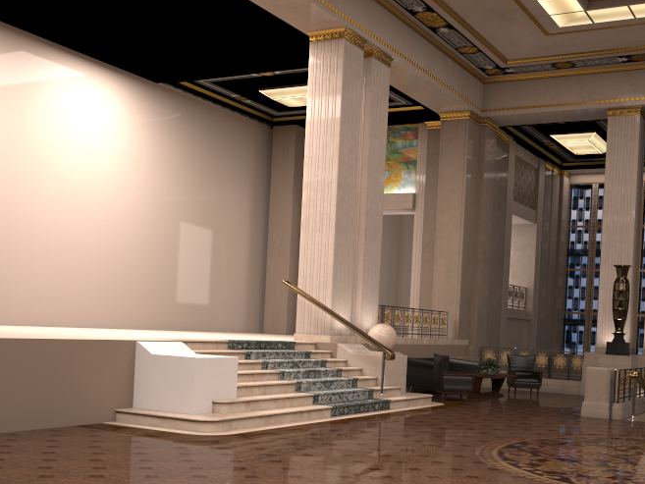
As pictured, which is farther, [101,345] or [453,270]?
[453,270]

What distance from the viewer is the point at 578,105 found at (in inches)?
762

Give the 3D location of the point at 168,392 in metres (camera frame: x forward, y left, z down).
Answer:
(10.20, 1.82, 1.77)

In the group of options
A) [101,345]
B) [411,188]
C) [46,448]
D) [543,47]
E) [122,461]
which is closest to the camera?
[122,461]

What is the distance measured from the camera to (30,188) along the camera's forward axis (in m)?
16.6

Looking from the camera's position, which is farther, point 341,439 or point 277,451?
point 341,439

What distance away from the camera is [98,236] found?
18.0 metres

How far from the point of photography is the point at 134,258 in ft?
61.8

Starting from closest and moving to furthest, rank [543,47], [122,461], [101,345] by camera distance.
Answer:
1. [122,461]
2. [101,345]
3. [543,47]

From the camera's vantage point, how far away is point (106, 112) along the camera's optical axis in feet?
60.0

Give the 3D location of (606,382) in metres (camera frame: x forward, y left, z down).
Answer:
(13.36, -4.51, 2.22)

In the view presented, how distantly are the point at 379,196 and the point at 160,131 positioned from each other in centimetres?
589

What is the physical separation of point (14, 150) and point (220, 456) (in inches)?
403

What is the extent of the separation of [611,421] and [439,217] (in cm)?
826

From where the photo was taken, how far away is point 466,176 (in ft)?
65.8

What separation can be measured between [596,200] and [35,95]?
1675 centimetres

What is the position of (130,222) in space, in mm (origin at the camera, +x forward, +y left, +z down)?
(18780, 4067, -391)

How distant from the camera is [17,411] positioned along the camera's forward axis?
9.04 m

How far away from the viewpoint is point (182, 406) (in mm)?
10078

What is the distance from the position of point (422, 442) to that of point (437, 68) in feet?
34.9

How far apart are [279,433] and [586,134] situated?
15.0 m

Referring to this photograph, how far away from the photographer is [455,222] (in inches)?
788

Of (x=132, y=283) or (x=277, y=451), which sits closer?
(x=277, y=451)
